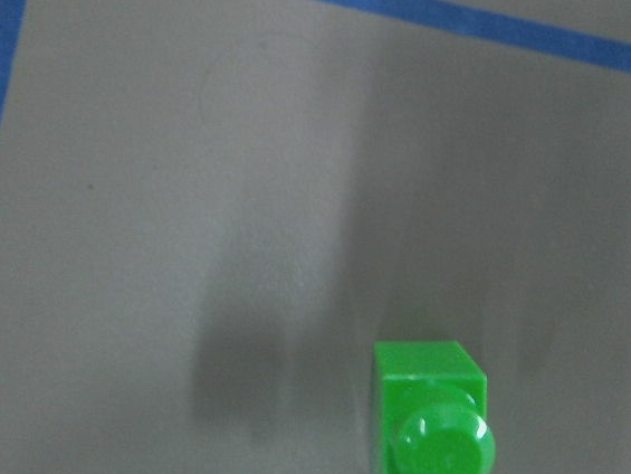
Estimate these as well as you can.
Query: Estimate, in the real 3D scene, the distance from point (629, 155) to point (165, 103).
Result: 17.0 centimetres.
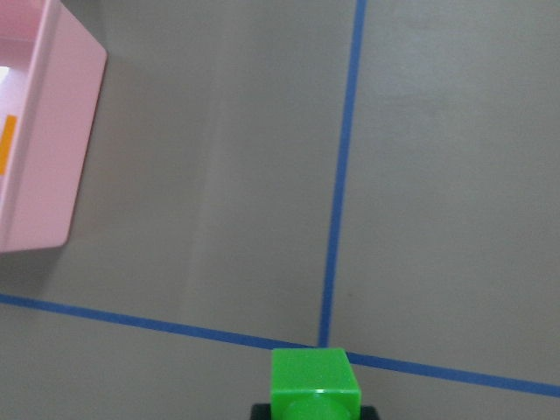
Query: Estimate, in the real 3D scene, the distance from point (122, 146) to point (474, 332).
Result: 39.4 centimetres.
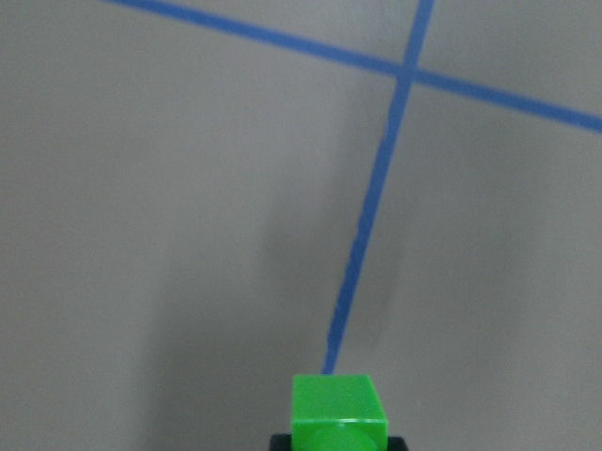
Query: Estimate, in the real 3D scene, the distance from point (202, 339) to point (229, 422).
Result: 5.5 centimetres.
